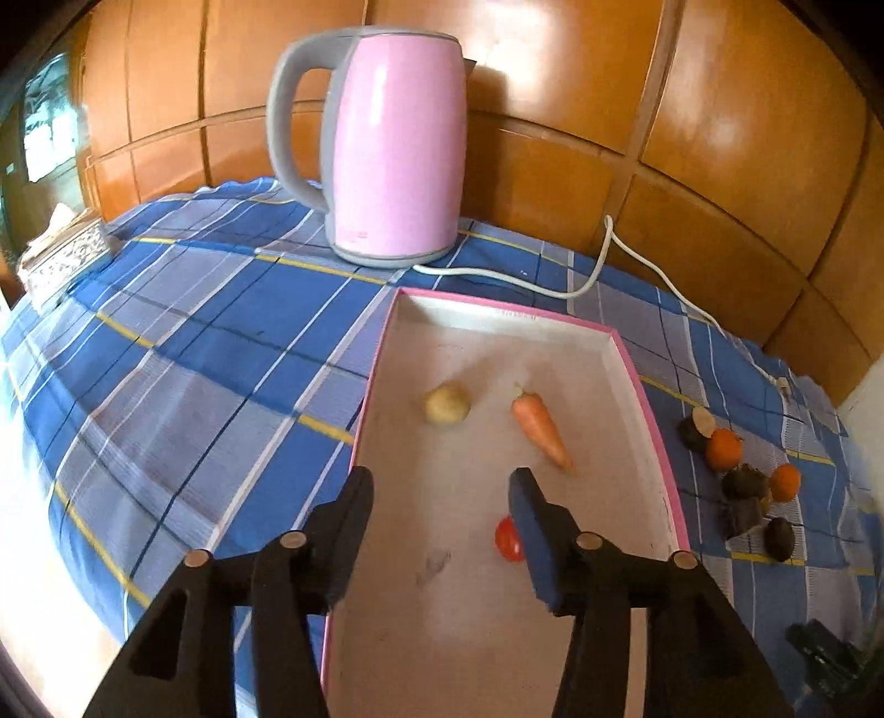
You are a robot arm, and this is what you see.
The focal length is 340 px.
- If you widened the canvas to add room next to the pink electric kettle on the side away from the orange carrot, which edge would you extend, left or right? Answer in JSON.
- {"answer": "left"}
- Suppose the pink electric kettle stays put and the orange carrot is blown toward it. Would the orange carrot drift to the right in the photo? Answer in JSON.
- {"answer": "no"}
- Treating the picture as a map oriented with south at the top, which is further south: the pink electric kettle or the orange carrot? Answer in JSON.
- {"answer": "the pink electric kettle"}
